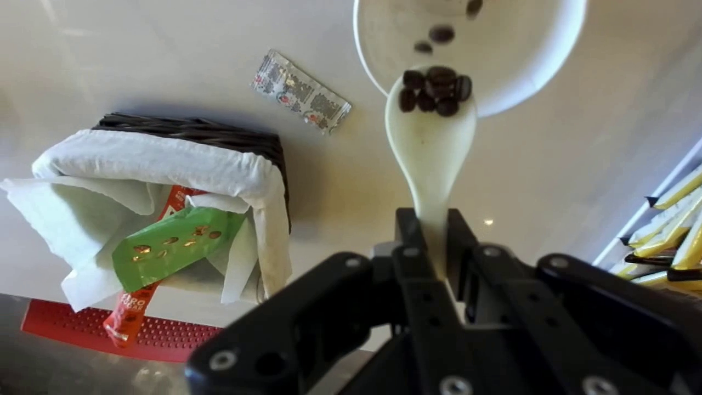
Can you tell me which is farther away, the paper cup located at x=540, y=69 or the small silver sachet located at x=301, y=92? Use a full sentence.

Comparing how far the paper cup located at x=540, y=69 and the small silver sachet located at x=301, y=92 are from the camera, the farther is the small silver sachet.

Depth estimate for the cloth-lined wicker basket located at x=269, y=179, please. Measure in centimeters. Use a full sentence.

In this image, the depth of the cloth-lined wicker basket located at x=269, y=179 is roughly 29.2 centimeters.

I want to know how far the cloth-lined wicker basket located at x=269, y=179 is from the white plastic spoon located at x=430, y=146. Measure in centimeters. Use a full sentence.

As the crow flies, the cloth-lined wicker basket located at x=269, y=179 to the white plastic spoon located at x=430, y=146 is 16.4 centimeters.

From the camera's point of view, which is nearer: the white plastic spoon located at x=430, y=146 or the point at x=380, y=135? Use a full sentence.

Between the white plastic spoon located at x=430, y=146 and the point at x=380, y=135, the one closer to the camera is the white plastic spoon located at x=430, y=146.

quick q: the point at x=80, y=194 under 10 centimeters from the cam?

no

